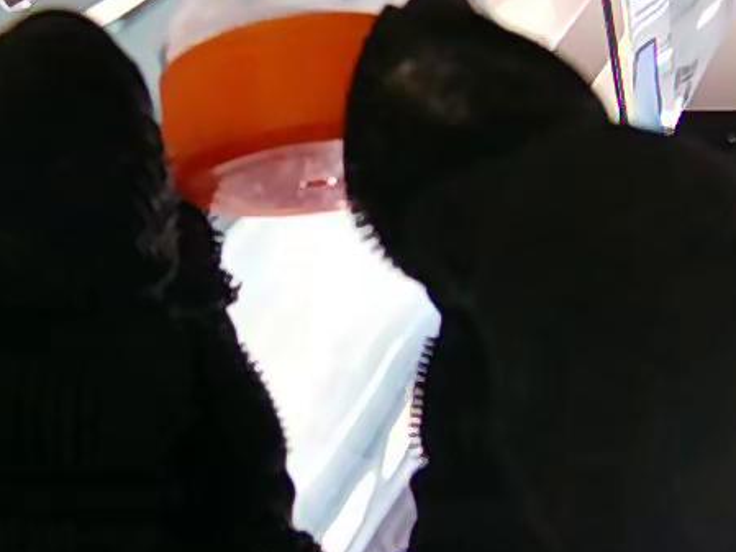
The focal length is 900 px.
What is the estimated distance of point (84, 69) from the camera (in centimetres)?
8.3

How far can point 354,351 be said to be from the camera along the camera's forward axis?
117.3 centimetres

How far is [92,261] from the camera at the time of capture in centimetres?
8.1

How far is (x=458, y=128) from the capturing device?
77 millimetres

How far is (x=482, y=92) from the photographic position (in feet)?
0.252

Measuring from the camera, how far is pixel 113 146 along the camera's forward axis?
8.2cm

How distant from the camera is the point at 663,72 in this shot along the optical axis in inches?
82.79

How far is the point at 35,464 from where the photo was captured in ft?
0.262

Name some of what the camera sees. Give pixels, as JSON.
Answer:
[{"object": "orange cap", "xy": [261, 107]}]
